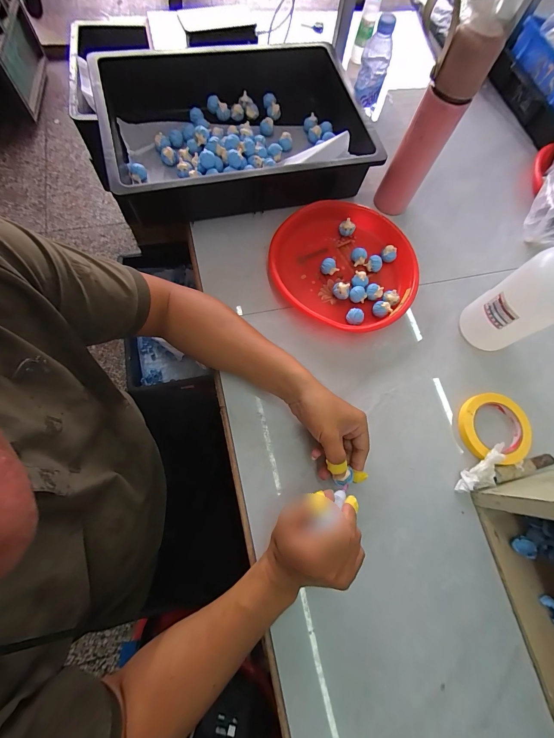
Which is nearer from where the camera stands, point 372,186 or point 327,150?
point 327,150

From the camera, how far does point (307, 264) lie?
54.2cm

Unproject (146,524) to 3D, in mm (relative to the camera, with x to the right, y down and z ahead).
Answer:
(-196, 234, 457)

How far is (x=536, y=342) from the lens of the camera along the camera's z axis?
1.758 ft

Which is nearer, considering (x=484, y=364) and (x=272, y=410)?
(x=272, y=410)

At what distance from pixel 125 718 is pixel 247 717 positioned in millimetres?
332

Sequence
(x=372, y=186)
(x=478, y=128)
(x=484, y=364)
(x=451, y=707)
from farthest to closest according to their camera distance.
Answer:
(x=478, y=128)
(x=372, y=186)
(x=484, y=364)
(x=451, y=707)

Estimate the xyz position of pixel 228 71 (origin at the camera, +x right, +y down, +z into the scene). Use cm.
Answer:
(-9.2, -56.0, 57.0)

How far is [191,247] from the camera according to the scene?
0.54 metres

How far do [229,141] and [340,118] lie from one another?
0.28 meters

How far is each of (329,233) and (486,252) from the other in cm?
31.5

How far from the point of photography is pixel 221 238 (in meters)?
0.55

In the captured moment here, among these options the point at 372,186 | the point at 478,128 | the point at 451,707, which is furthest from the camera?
the point at 478,128

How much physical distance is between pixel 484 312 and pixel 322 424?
12.58 inches

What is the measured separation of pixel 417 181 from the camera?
0.52 meters

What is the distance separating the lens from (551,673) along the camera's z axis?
1.236 ft

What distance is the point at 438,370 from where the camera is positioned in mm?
509

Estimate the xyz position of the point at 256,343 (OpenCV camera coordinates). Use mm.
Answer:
(-29, -36, 419)

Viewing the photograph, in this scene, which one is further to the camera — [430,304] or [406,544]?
[430,304]

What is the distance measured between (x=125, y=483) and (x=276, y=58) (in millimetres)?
790

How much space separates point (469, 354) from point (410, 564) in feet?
1.12

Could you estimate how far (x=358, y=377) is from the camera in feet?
1.61

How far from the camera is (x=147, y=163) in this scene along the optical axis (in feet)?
1.81
